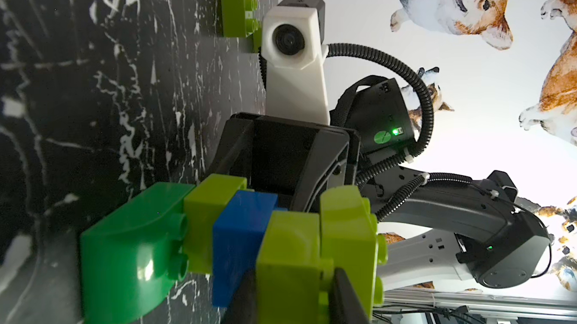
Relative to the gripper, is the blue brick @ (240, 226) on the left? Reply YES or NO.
YES.
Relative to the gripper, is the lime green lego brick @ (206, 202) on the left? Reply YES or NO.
YES.
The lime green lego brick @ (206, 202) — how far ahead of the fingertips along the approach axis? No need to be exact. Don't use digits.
Three centimetres.
